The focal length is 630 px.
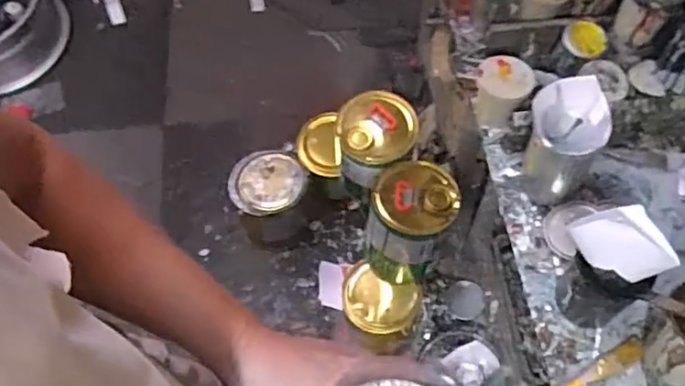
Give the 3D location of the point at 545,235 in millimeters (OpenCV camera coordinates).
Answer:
(327, 68, 998)

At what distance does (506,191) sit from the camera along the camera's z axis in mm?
1046

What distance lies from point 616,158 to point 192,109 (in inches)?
58.84

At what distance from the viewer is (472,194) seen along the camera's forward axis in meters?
1.652

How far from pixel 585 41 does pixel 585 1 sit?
200 mm

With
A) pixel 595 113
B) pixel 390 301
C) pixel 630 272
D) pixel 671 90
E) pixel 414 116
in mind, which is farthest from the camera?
pixel 390 301

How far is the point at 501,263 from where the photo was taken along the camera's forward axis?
1.418 meters

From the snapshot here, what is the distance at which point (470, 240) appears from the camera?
153.6 centimetres

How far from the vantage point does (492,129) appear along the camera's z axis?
1.091 m

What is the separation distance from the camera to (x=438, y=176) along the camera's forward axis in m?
1.246

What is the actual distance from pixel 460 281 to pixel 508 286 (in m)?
0.200

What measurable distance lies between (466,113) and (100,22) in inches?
49.43

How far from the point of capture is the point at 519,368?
1.338 metres

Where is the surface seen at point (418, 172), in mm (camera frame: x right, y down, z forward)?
(154, -40, 1257)

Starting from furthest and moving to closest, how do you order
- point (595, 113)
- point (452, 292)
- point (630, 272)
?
point (452, 292), point (595, 113), point (630, 272)

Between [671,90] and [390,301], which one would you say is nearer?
[671,90]

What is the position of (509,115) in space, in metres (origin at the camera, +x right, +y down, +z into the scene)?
(0.287, -0.134, 1.064)

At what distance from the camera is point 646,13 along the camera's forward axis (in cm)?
102.5

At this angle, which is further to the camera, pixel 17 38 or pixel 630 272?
pixel 17 38

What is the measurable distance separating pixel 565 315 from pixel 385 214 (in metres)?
0.386

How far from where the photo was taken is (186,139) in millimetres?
1799

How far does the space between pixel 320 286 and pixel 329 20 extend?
0.935m

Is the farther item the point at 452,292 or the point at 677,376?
the point at 452,292
